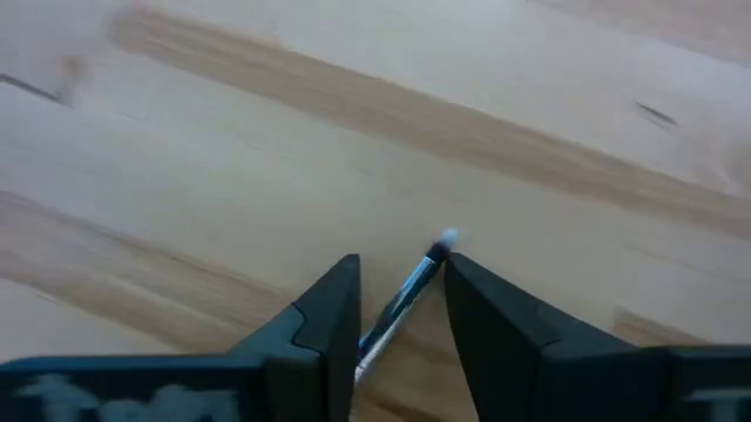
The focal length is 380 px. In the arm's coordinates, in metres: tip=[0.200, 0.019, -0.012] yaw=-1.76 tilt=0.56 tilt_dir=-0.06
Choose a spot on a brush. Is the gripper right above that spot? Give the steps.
Brush: pixel (404, 298)
Where the gripper would land: (410, 272)
Error right in the image ≈ -0.002 m
Error up in the image ≈ -0.007 m
Image right, in the arm's axes = (cos(yaw), sin(yaw)) = (cos(-1.76), sin(-1.76)) = (-0.188, -0.982)
Image up, in the arm's axes = (-sin(yaw), cos(yaw)) = (0.982, -0.188)
Move = error right · image right + error up · image up = -0.002 · (-0.188, -0.982) + (-0.007) · (0.982, -0.188) = (-0.006, 0.003) m
Target = tip + move = (0.200, 0.019) + (-0.006, 0.003) = (0.194, 0.022) m
Distance to move = √((-0.006)² + 0.003²) = 0.007 m
Lined up (within 0.02 m)? 0.007 < 0.02, so yes
